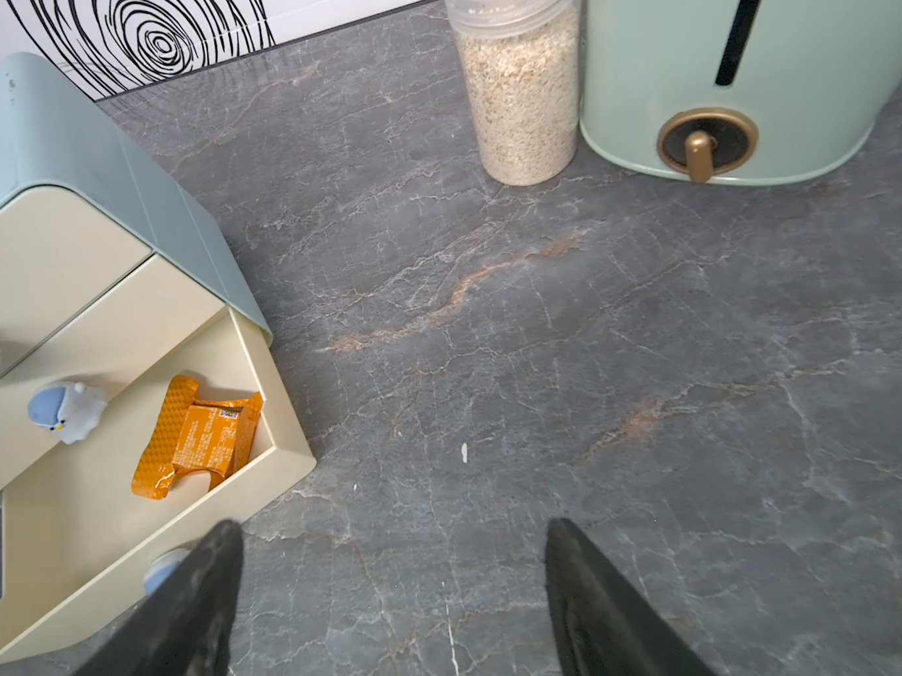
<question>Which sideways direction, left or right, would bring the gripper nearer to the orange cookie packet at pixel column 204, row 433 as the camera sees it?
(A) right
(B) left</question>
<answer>(B)</answer>
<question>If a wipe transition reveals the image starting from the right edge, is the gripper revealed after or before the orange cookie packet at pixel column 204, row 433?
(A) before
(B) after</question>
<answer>(A)</answer>
